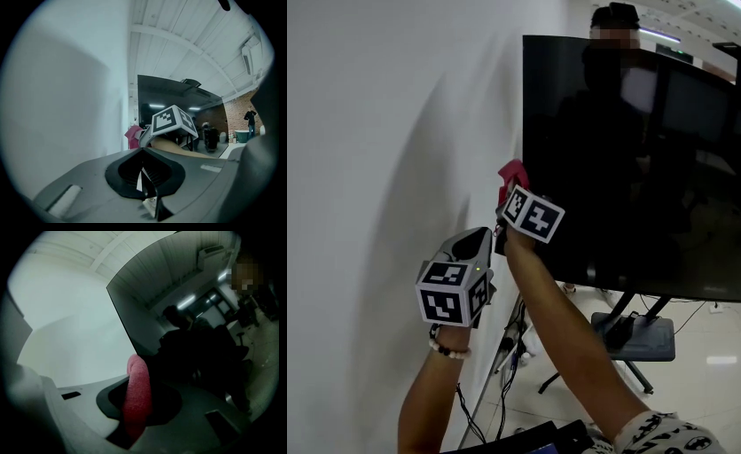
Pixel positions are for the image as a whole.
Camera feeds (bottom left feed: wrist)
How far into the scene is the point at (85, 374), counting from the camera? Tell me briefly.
Approximately 13.9 cm.

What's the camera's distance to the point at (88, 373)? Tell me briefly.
The camera is 14.3 cm from the point at (88, 373).

